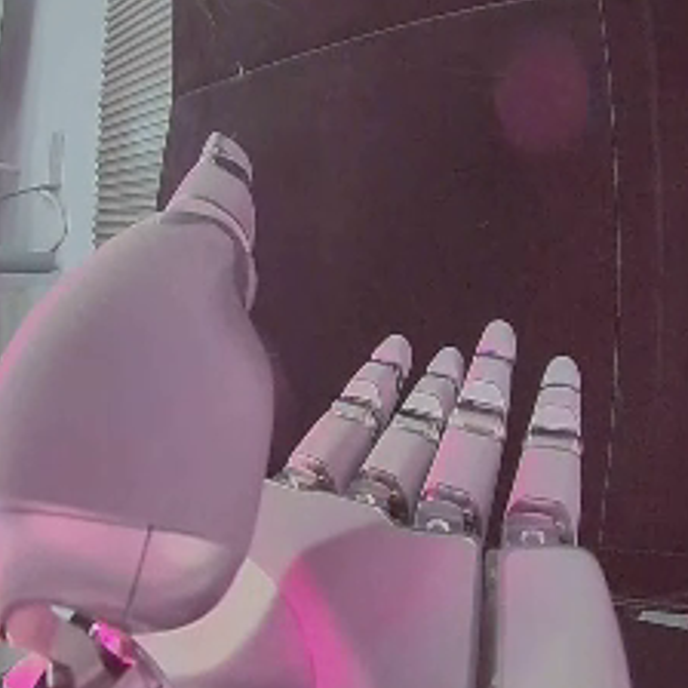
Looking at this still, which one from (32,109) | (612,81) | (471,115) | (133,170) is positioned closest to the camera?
(612,81)

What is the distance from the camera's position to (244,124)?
0.828 metres

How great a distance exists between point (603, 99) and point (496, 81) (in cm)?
16.5

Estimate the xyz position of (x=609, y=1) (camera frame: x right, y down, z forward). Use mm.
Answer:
(410, -365, 462)

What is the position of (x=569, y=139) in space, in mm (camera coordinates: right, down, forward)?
(338, -219, 536)

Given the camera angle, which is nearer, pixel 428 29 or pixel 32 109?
pixel 428 29

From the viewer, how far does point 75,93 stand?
3.967ft

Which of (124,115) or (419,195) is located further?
(124,115)

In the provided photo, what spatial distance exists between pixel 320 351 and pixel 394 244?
21.9cm

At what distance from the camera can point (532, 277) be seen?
0.595 meters

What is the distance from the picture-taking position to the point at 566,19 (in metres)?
0.500

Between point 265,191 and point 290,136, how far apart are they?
0.107 metres

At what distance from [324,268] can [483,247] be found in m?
0.294

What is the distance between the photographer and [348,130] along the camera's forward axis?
708 mm

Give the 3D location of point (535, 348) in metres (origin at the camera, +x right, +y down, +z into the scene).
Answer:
(0.289, 0.013, 0.604)

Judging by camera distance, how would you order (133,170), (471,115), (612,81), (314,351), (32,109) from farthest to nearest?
(32,109)
(133,170)
(314,351)
(471,115)
(612,81)

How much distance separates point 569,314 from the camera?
57.5 cm

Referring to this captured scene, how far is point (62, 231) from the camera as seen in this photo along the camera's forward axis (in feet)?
4.320

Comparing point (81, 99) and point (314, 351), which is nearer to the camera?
point (314, 351)

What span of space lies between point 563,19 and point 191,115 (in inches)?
32.87

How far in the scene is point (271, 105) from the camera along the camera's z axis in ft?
2.574

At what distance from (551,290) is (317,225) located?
1.370 feet

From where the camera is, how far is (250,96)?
812mm
